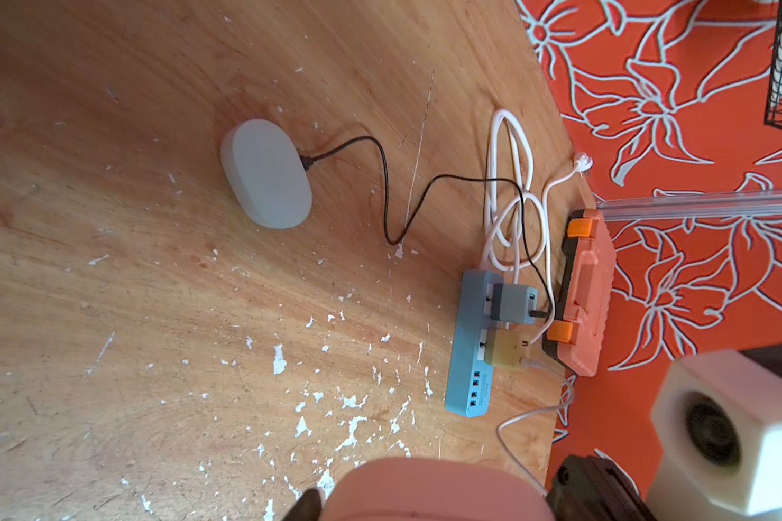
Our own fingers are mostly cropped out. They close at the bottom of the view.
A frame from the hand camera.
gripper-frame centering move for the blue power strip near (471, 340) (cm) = right by 4 / down by 12
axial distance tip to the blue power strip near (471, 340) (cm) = 28
